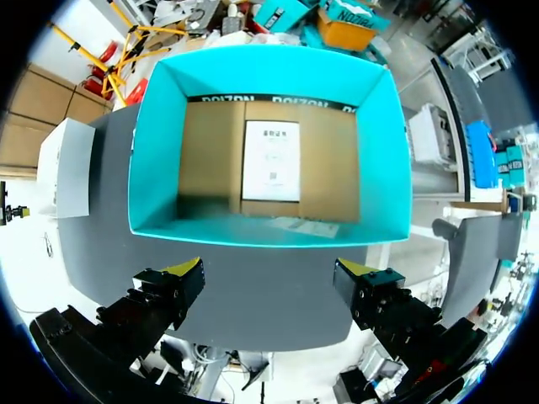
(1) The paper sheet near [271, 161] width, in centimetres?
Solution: 11.1 centimetres
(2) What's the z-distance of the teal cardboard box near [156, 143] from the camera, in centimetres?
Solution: 24.7 centimetres
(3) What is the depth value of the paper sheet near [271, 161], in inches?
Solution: 13.6 inches
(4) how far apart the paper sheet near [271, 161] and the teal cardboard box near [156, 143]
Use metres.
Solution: 0.221 metres
